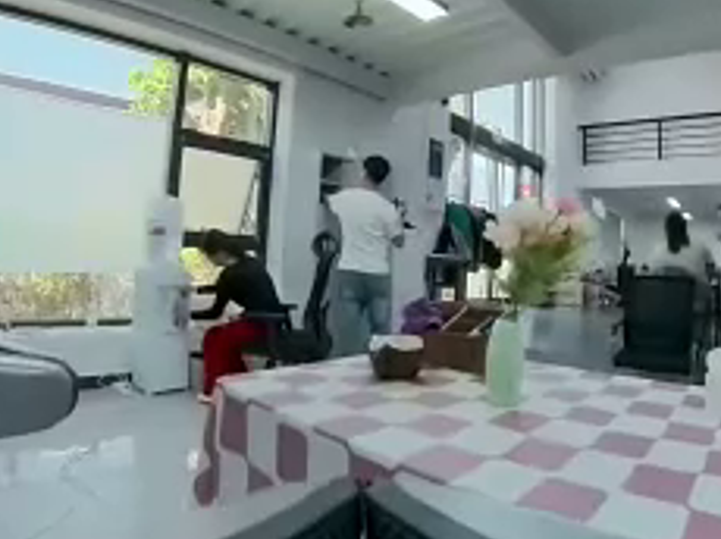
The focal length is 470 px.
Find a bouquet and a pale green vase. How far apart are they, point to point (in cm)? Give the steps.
Bouquet: pixel (543, 239), depth ~ 64.8 cm
Pale green vase: pixel (509, 340), depth ~ 65.1 cm
Difference across the image ~ 15.1 cm
Depth difference = 65.1 - 64.8 = 0.3 cm
Total distance = sqrt(difference across the image**2 + depth difference**2) = sqrt(15.1**2 + 0.3**2) = 15.1 cm
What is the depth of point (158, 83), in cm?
347.0
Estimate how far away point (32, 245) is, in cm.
287.1
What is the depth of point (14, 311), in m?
2.791
